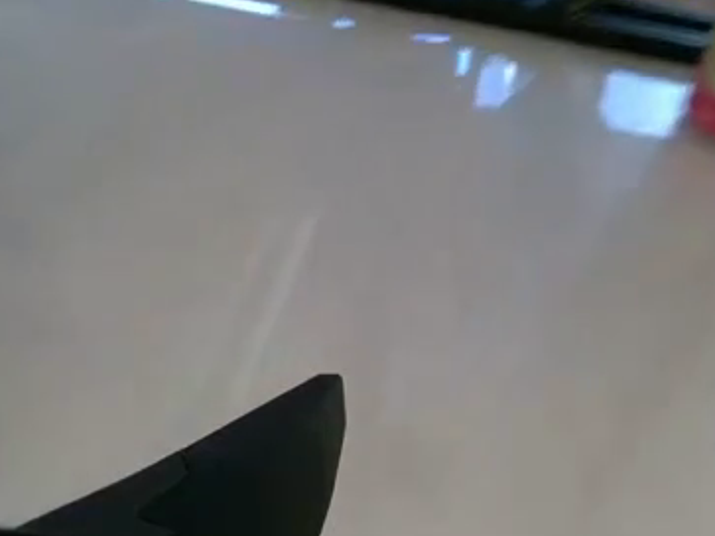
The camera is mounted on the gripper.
true distance the point at (264, 247) to the point at (318, 4): 27.0 cm
the point at (229, 304) range from camera: 27.9 cm
the point at (264, 247) z-depth: 30.4 cm
